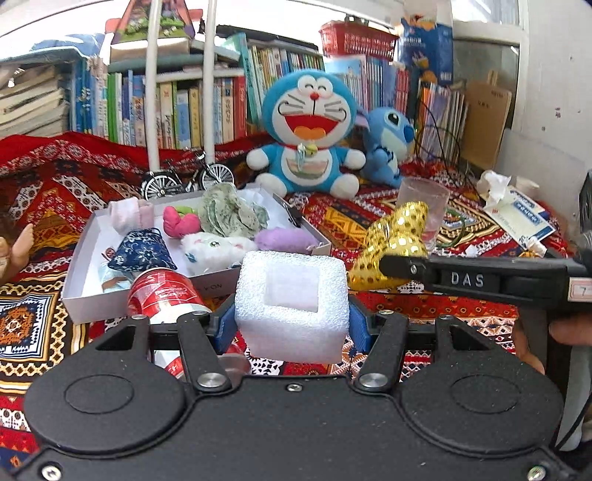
Q: What's the distance from my viewpoint to the spot at pixel x=299, y=234?
A: Around 311 millimetres.
Q: what's the real distance the spot at pixel x=286, y=329 to the spot at pixel x=239, y=7
A: ~783 millimetres
Q: How far off is the spot at pixel x=386, y=336 from whoever took this picture?
A: Maybe 84 millimetres.
Q: From the camera's point of view, is the spot at pixel x=239, y=7 or the spot at pixel x=153, y=50 farther away?
A: The spot at pixel x=239, y=7 is more distant.
Q: Tell me how far into the scene the spot at pixel x=282, y=156 sits, measured from the camera.
A: The camera is 499 millimetres from the spot at pixel x=282, y=156.
